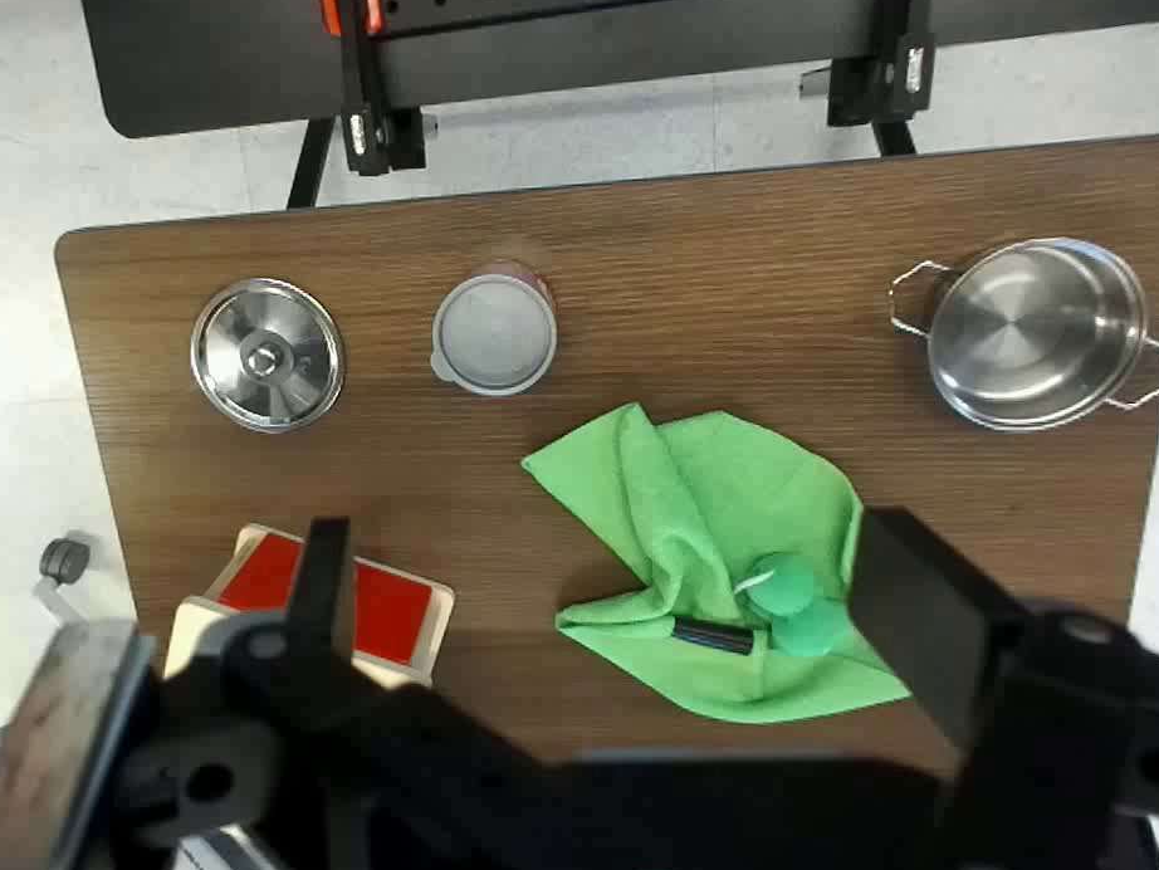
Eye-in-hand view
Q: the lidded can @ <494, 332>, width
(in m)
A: I'd estimate 0.069 m.
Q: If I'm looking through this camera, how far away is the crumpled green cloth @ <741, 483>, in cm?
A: I'd say 56.5 cm.
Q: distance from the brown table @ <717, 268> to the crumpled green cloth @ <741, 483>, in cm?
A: It's about 13.3 cm.
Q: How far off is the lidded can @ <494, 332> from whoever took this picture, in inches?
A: The lidded can @ <494, 332> sits about 20.0 in away.
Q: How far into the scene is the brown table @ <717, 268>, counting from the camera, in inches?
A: Around 20.7 in.
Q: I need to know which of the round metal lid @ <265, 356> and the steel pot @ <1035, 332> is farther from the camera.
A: Farther: the round metal lid
